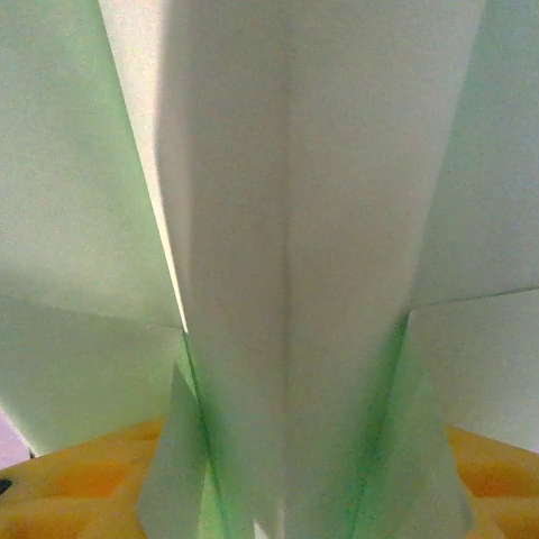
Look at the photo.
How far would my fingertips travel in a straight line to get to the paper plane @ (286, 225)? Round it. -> About 4 cm.
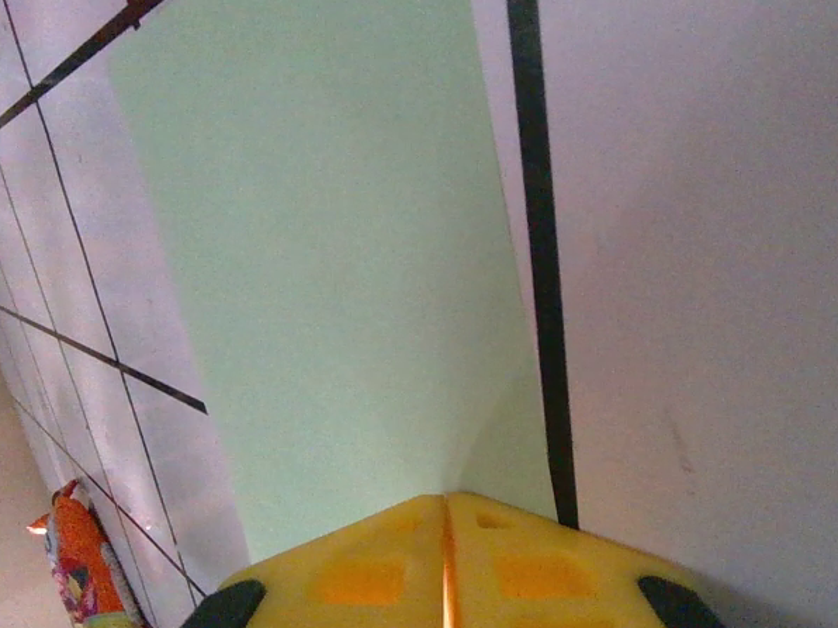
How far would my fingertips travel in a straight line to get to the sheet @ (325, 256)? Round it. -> About 5 cm.
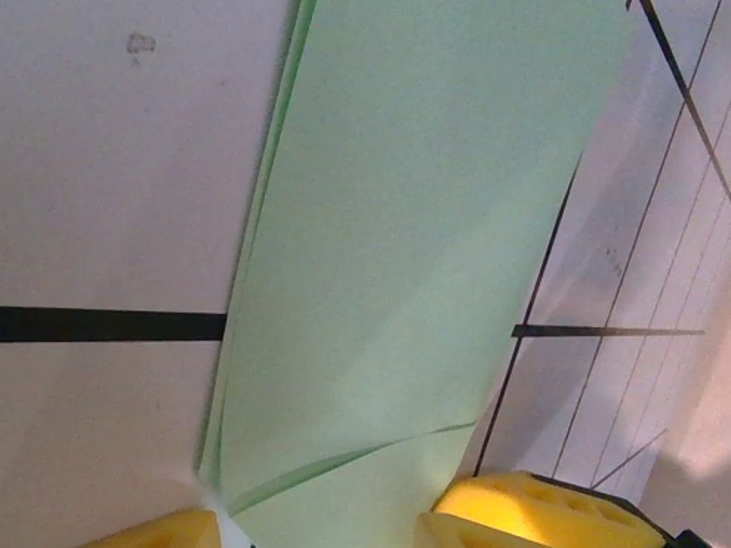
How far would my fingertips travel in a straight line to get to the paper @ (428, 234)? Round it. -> About 6 cm.
